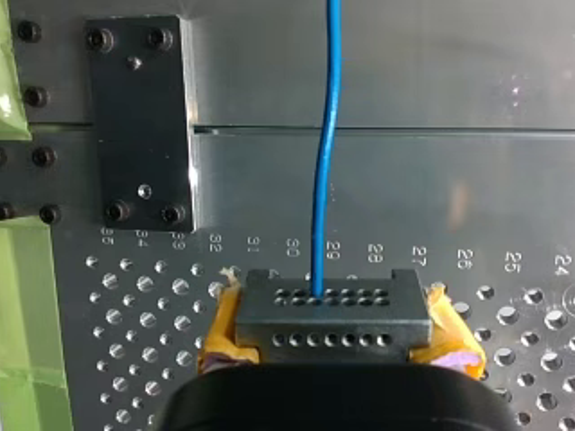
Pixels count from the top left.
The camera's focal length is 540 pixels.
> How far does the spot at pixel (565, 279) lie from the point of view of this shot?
Maybe 22.5 centimetres.
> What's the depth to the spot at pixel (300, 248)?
Roughly 25.8 centimetres.
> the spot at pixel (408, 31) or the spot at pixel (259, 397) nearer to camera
Going with the spot at pixel (259, 397).
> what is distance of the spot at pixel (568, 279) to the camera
Approximately 22.5 centimetres.
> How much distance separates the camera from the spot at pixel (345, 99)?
About 23.7 centimetres.
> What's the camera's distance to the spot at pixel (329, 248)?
Roughly 25.4 centimetres.
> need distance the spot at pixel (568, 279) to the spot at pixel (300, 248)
Roughly 11.9 centimetres in a straight line.
